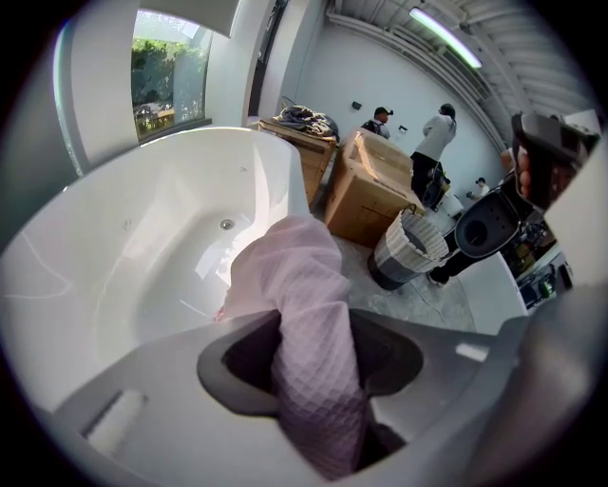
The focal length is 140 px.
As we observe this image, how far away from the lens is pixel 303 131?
2.482 feet

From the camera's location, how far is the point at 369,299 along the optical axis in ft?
2.510

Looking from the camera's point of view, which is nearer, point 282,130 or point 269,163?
point 269,163

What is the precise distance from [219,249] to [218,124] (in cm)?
100.5

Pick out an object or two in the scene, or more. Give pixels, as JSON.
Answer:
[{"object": "pink waffle cloth", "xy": [305, 284]}]

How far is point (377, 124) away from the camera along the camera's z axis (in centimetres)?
144.1

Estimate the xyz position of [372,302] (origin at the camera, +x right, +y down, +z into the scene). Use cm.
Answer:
(38.2, 35.6, 75.6)

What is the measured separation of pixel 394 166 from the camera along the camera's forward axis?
91.1 cm

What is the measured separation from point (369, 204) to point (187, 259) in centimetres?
94.5

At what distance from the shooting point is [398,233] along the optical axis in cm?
61.0

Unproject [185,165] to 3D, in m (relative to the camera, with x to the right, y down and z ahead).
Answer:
(-0.509, -0.323, 0.452)

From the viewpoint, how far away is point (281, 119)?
729 millimetres

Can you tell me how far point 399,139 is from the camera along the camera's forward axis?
230.3 centimetres

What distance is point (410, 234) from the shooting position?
84.3 centimetres

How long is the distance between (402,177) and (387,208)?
0.418 meters

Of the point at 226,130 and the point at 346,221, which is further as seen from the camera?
the point at 346,221

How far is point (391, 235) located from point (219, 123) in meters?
1.411

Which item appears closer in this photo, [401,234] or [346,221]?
[401,234]
